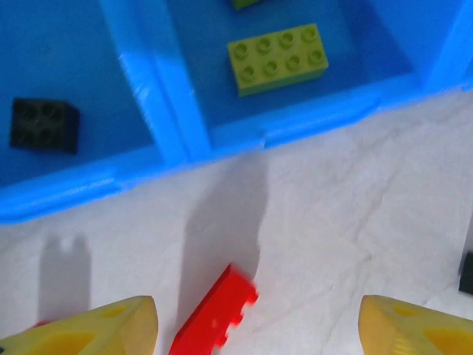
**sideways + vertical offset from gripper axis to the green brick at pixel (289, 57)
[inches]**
right by 0.9 inches, up by 2.4 inches

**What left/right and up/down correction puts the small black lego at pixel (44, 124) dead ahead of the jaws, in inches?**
left by 5.2 inches, up by 0.9 inches

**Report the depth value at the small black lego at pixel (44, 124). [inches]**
7.8 inches

